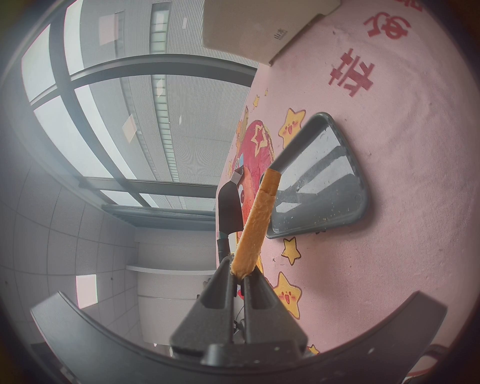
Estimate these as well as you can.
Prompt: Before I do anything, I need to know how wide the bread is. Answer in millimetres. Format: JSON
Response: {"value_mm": 13}

